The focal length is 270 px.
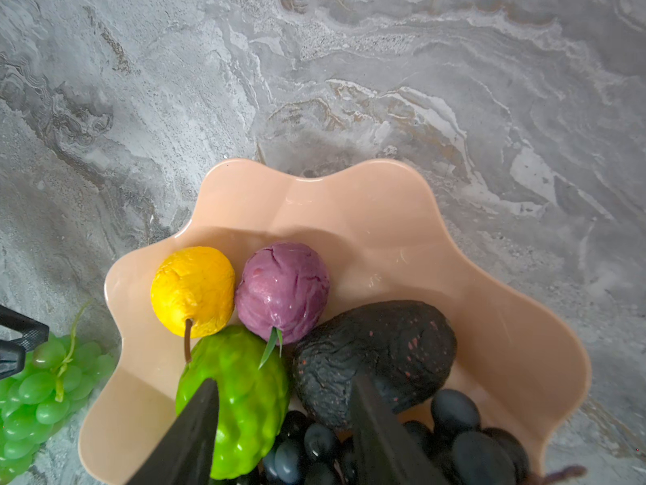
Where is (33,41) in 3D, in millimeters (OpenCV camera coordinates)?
(-359, -235, 281)

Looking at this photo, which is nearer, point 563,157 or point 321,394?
point 321,394

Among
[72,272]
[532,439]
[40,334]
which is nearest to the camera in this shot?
[532,439]

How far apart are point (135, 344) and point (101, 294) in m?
0.105

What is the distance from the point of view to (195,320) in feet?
0.411

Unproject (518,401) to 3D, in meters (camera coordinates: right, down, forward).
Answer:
(0.085, 0.066, 0.137)

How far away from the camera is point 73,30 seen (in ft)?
0.891

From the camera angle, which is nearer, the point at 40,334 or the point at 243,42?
the point at 40,334

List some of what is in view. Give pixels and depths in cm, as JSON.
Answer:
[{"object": "fruit bowl", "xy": [395, 168], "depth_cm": 13.7}]

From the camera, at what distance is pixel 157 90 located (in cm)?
24.4

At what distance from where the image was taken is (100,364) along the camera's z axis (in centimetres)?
20.6

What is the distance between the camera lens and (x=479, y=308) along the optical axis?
0.468ft

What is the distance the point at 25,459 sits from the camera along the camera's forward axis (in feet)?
0.631

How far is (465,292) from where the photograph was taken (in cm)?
14.6

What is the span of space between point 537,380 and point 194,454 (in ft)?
0.453

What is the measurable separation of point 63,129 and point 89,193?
8.8 centimetres

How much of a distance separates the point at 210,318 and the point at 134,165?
0.194m

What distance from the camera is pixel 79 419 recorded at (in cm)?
21.8
